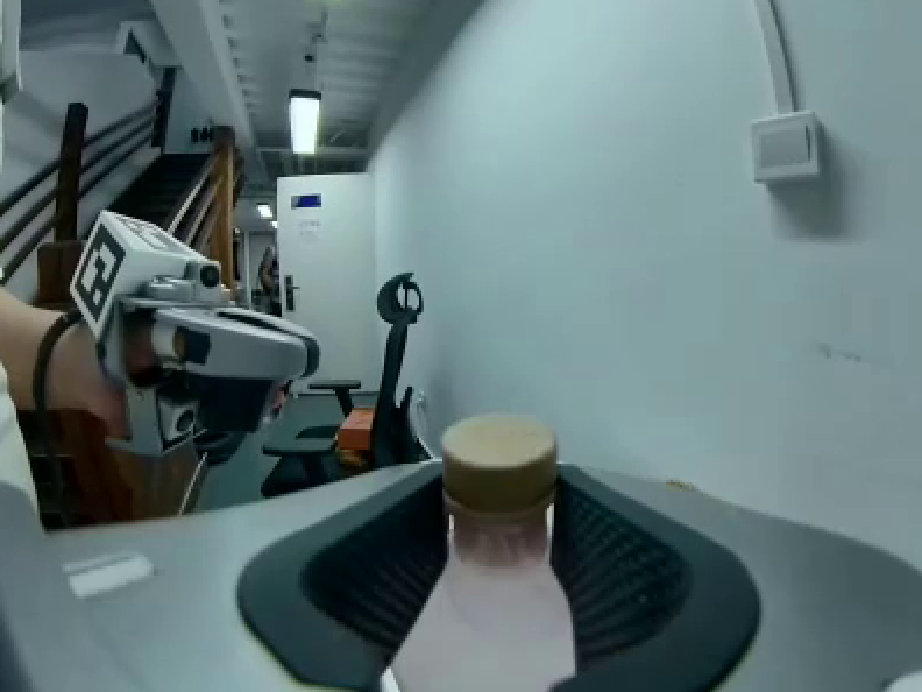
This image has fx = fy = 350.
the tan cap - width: 3 centimeters.
